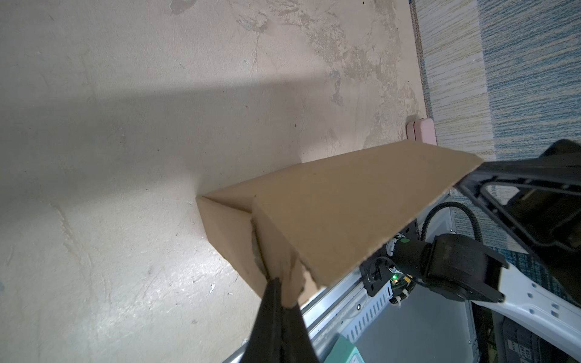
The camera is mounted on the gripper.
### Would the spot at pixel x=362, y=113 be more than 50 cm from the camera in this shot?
no

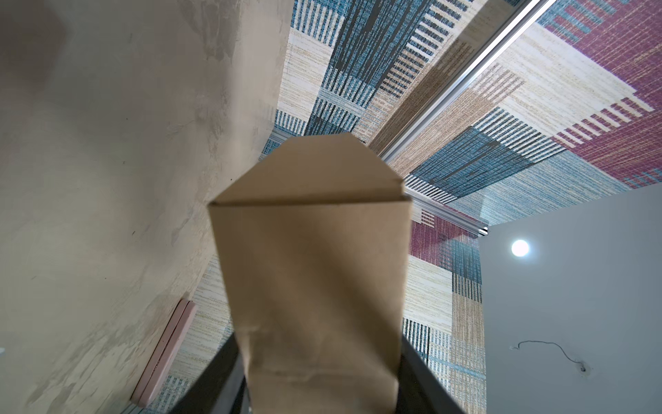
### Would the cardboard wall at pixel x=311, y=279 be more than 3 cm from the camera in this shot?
yes

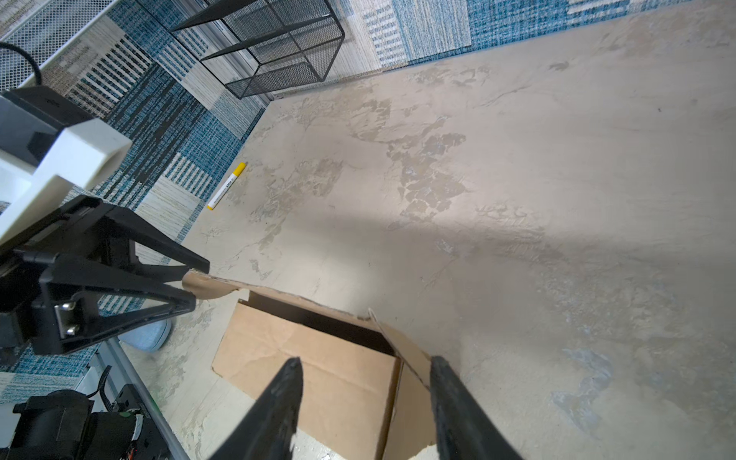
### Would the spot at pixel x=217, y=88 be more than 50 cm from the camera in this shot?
yes

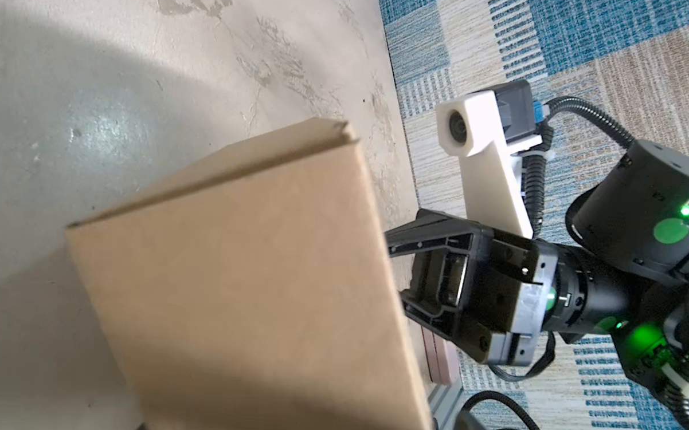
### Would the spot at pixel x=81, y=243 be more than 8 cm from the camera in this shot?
no

